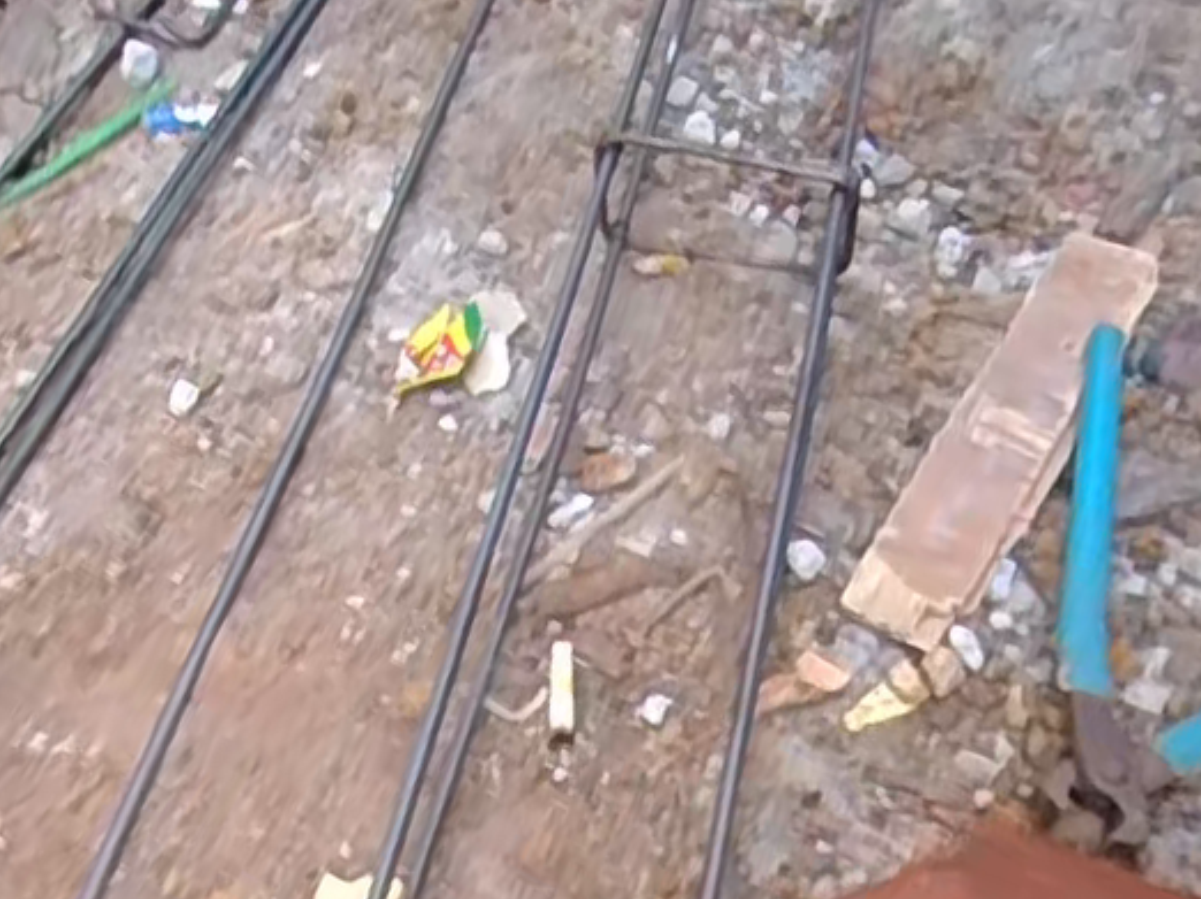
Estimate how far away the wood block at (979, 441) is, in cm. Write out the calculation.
Opposite edges: (1122, 246), (889, 638)
Real size ≈ 19.3 cm
Size in the image = √((1122 - 889)² + (638 - 246)²) = 456 px
Focal length ≈ 1400 px
Depth = focal length × real size / size in the image = 1400 × 19.3 / 456 = 59.3 cm
